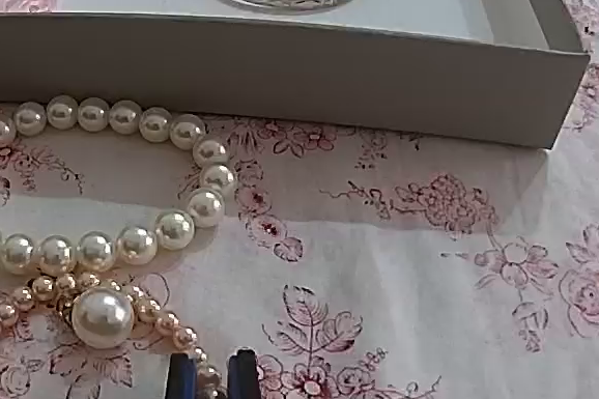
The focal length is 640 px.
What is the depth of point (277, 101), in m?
0.170
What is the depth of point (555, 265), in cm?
14.5
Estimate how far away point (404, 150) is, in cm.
17.2
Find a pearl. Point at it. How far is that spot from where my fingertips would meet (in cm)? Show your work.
Where the fingertips would meet: at (218, 390), depth ≈ 12.9 cm
Pearl: at (101, 316), depth ≈ 13.3 cm
Ahead = object depth - fingertip depth = 13.3 - 12.9 = 0.4 cm
Right of the fingertips ≈ -2.5 cm
Down from the fingertips ≈ -1.5 cm
Distance = √(ahead² + right² + down²) = √(0.4² + (-2.5)² + (-1.5)²) = 2.9 cm
